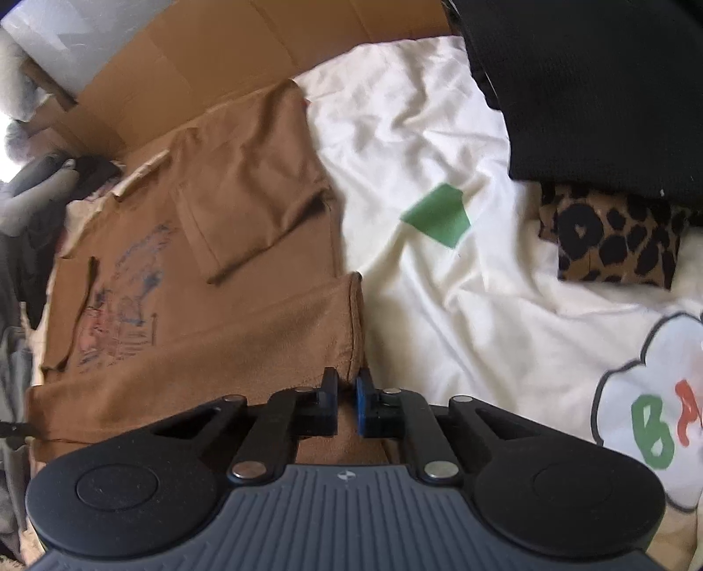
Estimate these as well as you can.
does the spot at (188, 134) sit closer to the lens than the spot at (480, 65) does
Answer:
nope
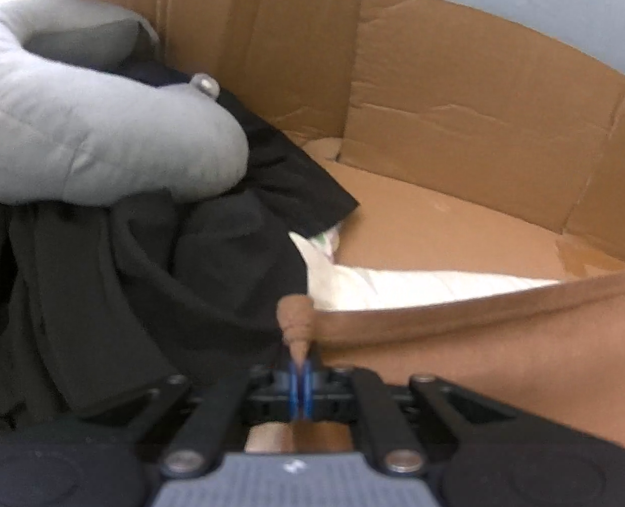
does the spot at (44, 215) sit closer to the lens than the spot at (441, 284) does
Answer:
yep
